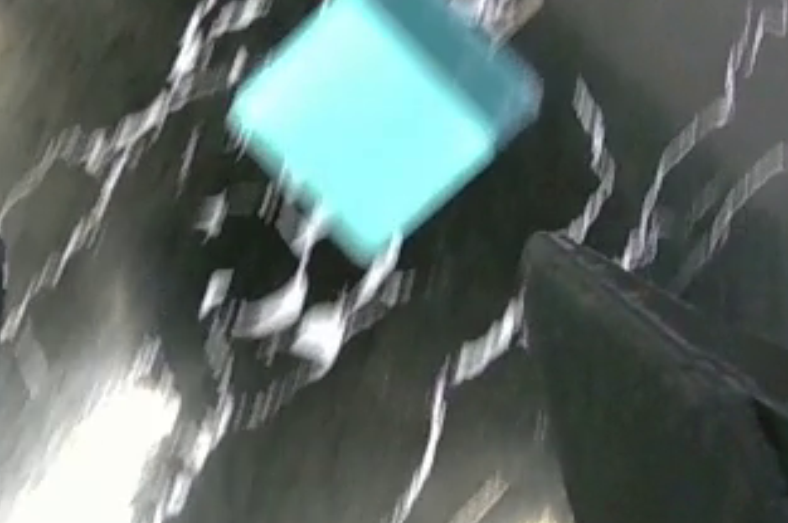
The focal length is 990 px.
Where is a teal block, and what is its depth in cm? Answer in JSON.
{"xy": [376, 111], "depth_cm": 18.3}
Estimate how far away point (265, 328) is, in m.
0.208
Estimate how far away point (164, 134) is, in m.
0.207
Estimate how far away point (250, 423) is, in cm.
20.8
